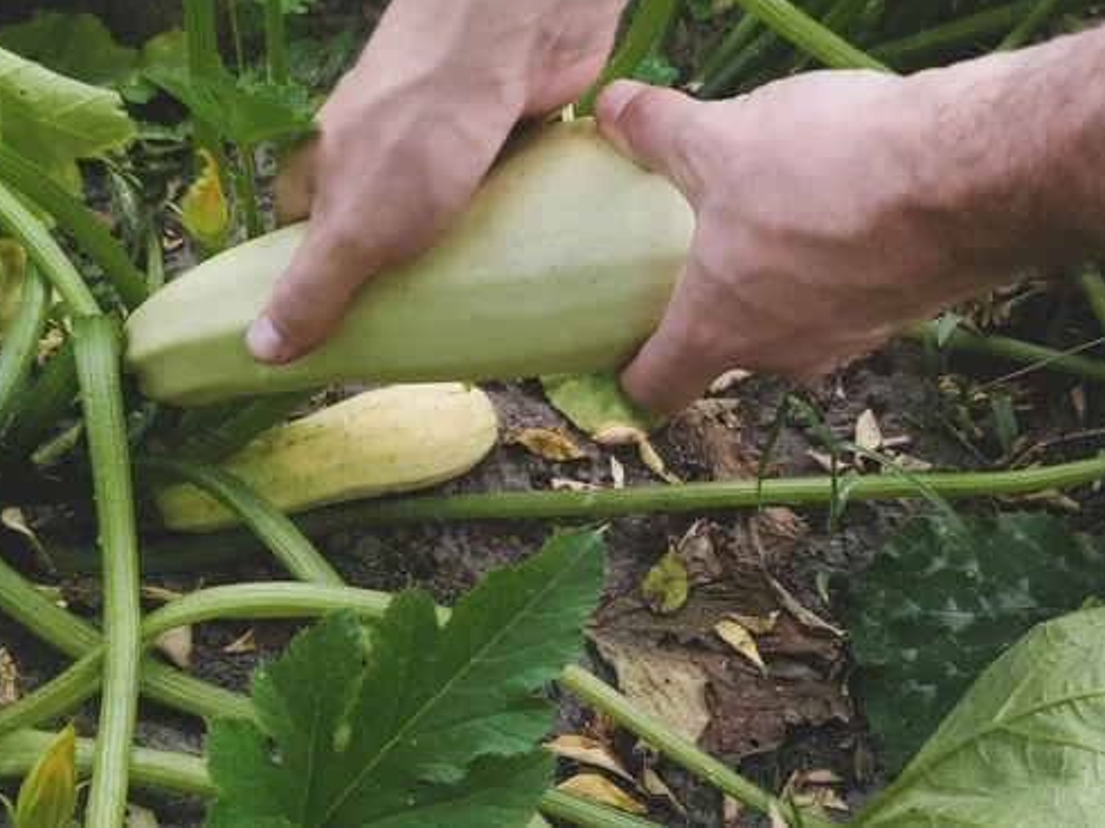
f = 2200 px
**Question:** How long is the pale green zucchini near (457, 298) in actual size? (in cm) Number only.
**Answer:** 21.1

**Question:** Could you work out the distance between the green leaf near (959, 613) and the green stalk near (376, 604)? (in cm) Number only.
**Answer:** 27.6

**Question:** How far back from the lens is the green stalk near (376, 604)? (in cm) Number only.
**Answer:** 78.6

